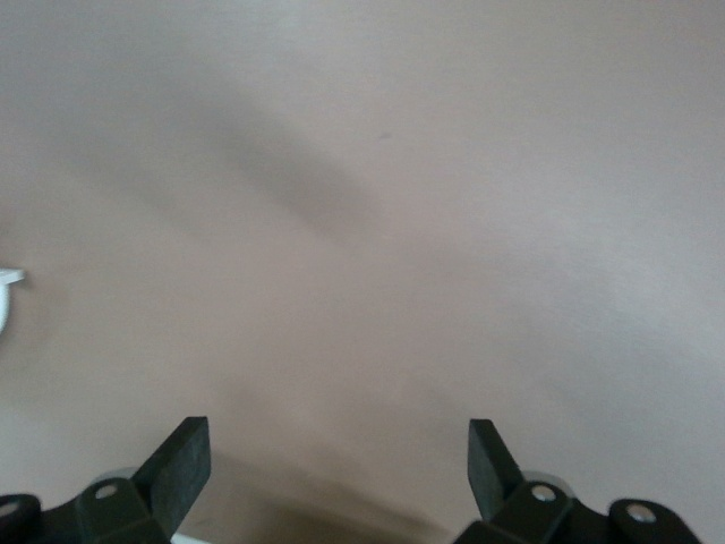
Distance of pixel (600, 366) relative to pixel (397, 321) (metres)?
roughly 0.154 metres

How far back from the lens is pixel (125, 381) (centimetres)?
36.6 centimetres.

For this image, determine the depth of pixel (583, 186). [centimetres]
28.6 centimetres, roughly.

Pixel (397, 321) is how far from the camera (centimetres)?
32.7 centimetres or so.

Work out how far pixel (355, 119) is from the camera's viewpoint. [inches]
Roughly 11.3 inches from the viewpoint.

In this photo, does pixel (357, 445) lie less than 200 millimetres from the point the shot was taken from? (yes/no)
No.

